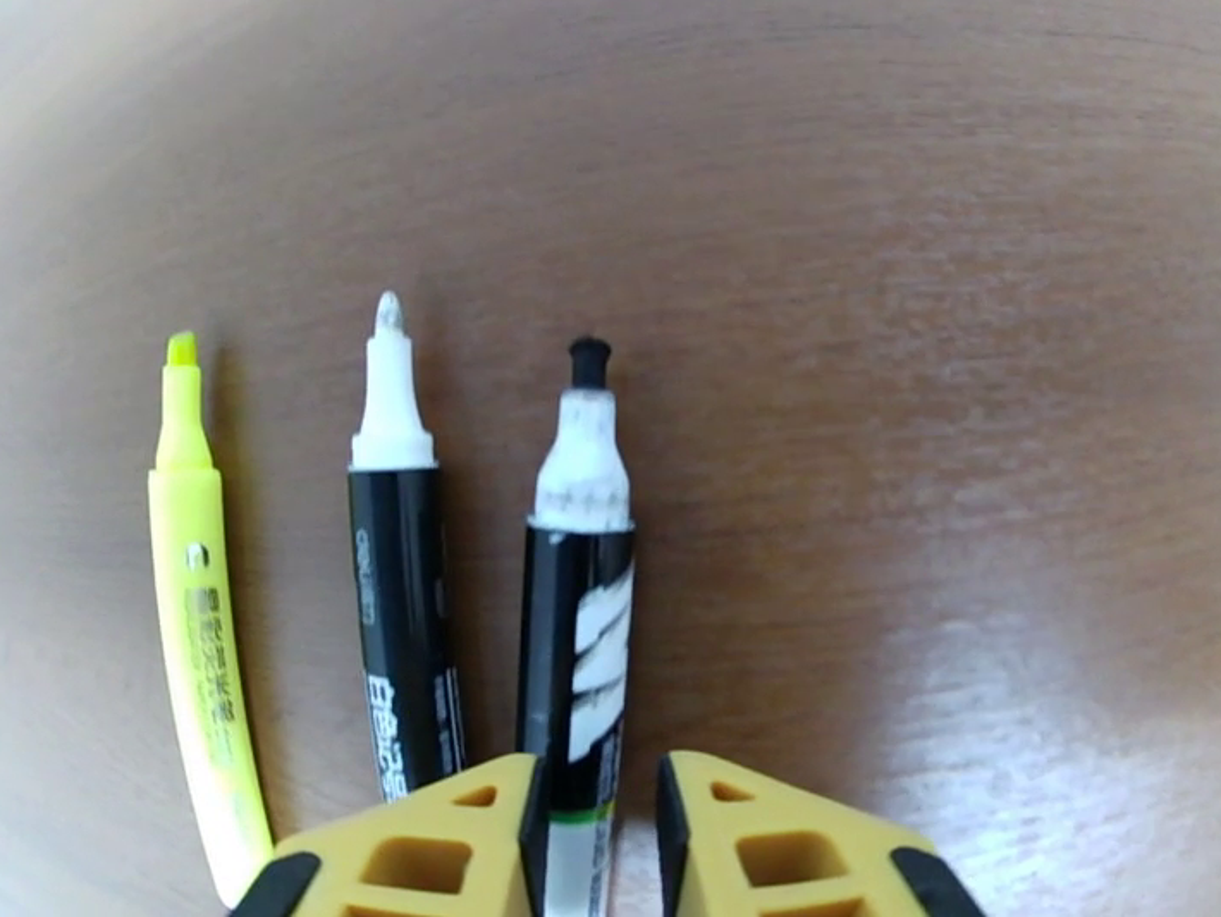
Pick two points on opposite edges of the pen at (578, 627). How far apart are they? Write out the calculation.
True size ≈ 1.4 cm
Endpoints: (521, 624), (628, 630)
Size in the image = √((628 − 521)² + (630 − 624)²) = 107 px
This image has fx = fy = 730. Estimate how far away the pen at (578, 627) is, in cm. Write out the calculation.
Depth = focal length × true size / size in the image = 730 × 1.4 / 107 = 9.6 cm
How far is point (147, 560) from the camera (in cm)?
13.0
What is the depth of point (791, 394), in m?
0.101
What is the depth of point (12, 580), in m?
0.147
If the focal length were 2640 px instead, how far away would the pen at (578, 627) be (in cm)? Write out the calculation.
Depth = focal length × true size / size in the image = 2640 × 1.4 / 107 = 34.5 cm
